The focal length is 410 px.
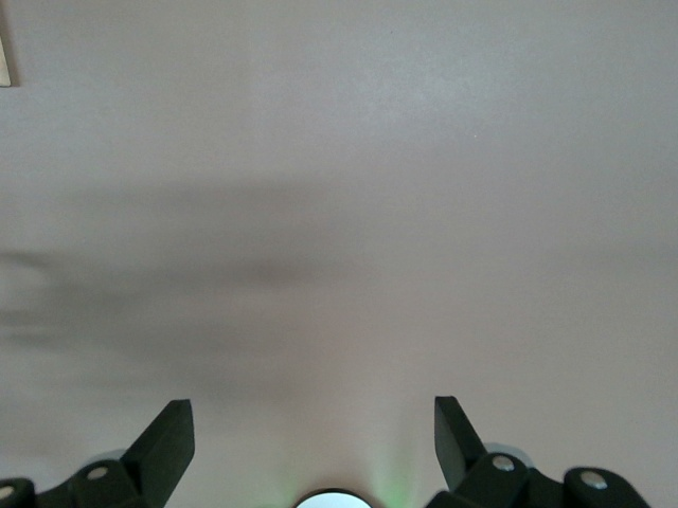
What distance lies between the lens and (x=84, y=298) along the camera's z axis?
55.3 centimetres

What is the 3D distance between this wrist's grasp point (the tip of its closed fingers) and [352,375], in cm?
44.3

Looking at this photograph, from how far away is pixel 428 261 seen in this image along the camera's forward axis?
0.54 metres

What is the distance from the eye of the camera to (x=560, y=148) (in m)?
0.50

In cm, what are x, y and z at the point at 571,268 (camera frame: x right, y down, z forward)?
(30.9, 1.7, 54.8)

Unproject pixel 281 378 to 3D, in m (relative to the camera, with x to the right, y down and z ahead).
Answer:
(-0.087, 0.177, 0.591)

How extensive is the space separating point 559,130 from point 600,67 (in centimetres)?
8.1

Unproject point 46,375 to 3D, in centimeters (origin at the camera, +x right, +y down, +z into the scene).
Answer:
(-42.7, 17.3, 58.6)

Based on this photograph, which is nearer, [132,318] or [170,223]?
[170,223]

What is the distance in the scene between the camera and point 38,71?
47.1 centimetres

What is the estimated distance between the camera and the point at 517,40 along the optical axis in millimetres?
467

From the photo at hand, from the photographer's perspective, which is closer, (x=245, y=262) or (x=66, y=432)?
(x=245, y=262)

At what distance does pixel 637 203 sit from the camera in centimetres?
52.3

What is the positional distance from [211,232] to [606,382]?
1.983 feet

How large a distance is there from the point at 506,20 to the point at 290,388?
54.8cm

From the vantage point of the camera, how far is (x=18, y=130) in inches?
19.27

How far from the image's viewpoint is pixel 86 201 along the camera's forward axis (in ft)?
1.69

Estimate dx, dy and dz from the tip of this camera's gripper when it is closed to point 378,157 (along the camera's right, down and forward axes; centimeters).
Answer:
(5.6, -18.1, 33.9)

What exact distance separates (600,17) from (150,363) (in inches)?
28.25

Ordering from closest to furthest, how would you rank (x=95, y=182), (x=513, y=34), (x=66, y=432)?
(x=513, y=34) < (x=95, y=182) < (x=66, y=432)

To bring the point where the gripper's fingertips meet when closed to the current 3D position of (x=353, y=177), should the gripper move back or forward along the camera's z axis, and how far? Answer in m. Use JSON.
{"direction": "forward", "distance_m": 0.346}

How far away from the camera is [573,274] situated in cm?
55.0

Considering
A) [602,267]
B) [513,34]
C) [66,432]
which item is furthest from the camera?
[66,432]

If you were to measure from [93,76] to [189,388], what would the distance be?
0.43m

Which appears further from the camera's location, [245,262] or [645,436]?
[645,436]

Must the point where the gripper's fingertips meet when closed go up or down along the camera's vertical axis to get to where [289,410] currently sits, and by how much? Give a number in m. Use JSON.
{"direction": "down", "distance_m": 0.170}

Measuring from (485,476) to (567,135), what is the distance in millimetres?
507
